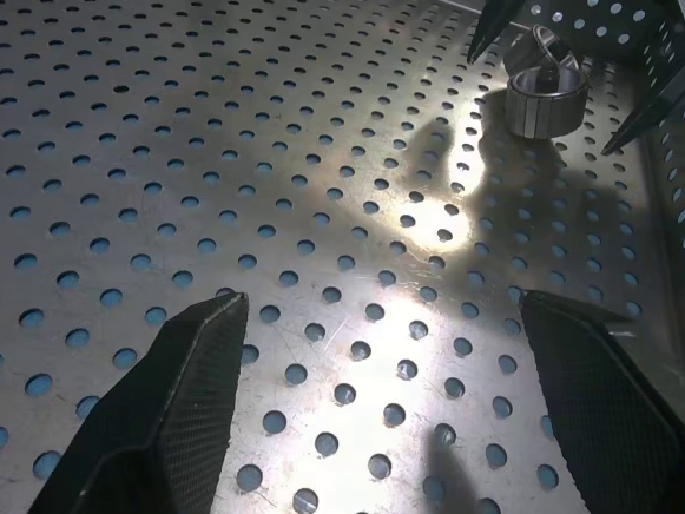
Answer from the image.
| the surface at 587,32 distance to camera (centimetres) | 31.2 |
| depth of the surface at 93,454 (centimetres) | 5.7 |
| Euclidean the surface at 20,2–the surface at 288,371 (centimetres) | 24.5 |
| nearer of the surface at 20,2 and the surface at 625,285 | surface at 625,285 |
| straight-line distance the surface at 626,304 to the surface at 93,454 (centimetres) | 18.3 |
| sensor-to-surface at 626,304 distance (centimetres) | 17.5 |
